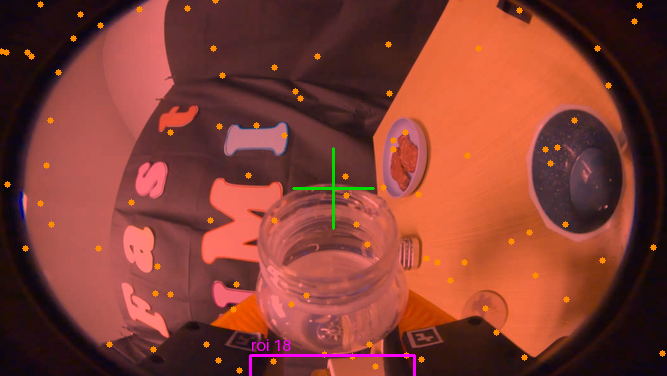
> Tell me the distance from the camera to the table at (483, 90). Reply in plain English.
24.4 cm, roughly.
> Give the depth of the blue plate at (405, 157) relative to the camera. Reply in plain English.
Roughly 49.1 cm.
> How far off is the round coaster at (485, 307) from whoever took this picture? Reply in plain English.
That's 18.0 cm.
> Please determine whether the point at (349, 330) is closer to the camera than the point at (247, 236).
Yes
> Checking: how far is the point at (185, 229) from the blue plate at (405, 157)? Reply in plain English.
roughly 87.7 cm
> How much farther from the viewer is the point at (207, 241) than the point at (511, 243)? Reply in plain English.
Roughly 51.1 cm farther from the camera.
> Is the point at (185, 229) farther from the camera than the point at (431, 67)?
Yes
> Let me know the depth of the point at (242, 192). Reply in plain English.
It's roughly 78.9 cm from the lens.
